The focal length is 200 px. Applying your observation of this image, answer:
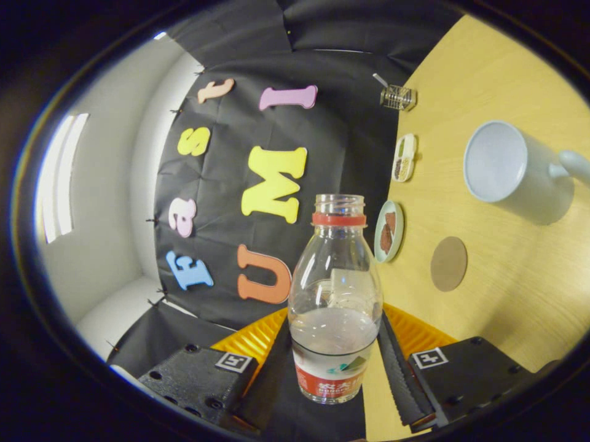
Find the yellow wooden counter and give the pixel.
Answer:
(522,294)

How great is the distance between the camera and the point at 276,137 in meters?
0.836

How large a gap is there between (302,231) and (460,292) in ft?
2.270

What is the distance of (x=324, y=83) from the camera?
28.87 inches

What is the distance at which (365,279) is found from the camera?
98mm

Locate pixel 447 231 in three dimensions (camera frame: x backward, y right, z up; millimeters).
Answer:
(-251, 237, -18)

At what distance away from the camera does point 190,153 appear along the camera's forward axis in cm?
101.2

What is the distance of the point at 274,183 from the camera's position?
2.832ft

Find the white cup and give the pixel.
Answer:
[513, 166]

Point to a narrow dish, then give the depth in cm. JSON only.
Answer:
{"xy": [404, 158], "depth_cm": 48.0}

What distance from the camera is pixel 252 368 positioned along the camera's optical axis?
0.211ft

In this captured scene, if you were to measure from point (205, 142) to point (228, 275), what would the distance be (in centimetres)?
83.7

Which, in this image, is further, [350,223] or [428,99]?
[428,99]

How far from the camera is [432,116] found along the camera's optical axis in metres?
0.309

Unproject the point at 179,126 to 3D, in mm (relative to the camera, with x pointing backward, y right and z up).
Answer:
(-1032, -802, 708)

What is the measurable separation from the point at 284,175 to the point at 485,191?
0.801 m

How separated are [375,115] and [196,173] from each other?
956mm

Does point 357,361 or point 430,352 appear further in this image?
point 357,361

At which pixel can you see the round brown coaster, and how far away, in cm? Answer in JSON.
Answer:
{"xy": [448, 263], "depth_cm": 22.6}

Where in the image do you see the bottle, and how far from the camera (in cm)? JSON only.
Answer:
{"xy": [335, 294], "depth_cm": 9.5}

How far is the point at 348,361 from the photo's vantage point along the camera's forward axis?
3.52 inches

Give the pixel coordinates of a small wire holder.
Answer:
[397,96]

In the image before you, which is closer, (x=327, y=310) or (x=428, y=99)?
(x=327, y=310)
